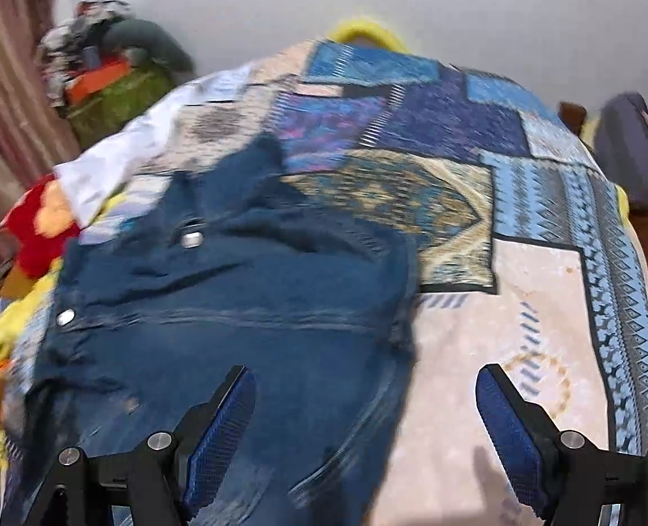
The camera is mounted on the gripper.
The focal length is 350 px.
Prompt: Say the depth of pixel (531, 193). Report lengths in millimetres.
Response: It's 332 millimetres away.

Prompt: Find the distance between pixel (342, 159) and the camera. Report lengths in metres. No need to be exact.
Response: Close to 0.39 metres.

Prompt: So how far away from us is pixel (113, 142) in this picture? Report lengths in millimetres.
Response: The camera is 676 millimetres from pixel (113, 142).

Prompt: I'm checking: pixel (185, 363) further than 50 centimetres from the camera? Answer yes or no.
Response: no

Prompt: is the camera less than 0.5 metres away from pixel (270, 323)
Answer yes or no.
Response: yes

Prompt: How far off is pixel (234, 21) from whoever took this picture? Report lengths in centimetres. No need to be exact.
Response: Maybe 128 centimetres.

